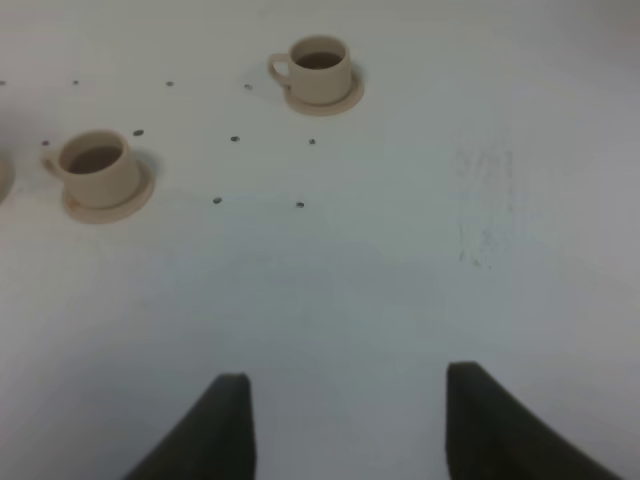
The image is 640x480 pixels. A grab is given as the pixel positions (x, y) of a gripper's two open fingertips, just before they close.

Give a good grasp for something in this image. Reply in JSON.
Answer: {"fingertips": [[58, 204], [153, 159]]}

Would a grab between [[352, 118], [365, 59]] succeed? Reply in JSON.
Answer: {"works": false, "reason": "slips"}

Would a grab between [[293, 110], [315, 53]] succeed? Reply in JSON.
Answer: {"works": true}

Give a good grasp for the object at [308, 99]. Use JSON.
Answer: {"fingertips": [[270, 99], [368, 68]]}

